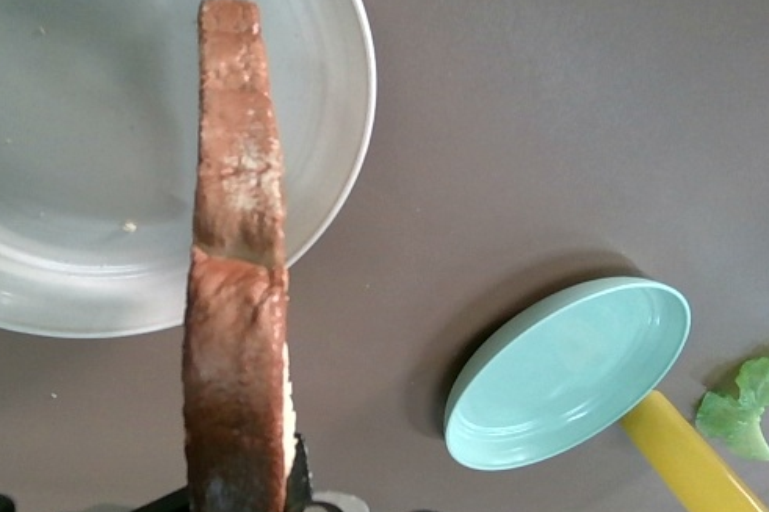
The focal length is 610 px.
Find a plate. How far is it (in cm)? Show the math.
Pixel: (570, 365)
Endpoints: (447, 444), (680, 295)
Apparent span = √((680 − 447)² + (444 − 295)²) = 277 px
True span ≈ 19.1 cm
Distance = focal length × true span / apparent span = 610 × 19.1 / 277 = 42.1 cm
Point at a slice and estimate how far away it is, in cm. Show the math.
Pixel: (235, 384)
Endpoints: (188, 291), (285, 291)
Apparent span = 285 − 188 = 97 px
True span ≈ 1.7 cm
Distance = focal length × true span / apparent span = 610 × 1.7 / 97 = 10.7 cm
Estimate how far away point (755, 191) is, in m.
0.408
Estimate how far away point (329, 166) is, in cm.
26.4
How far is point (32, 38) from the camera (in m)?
0.203
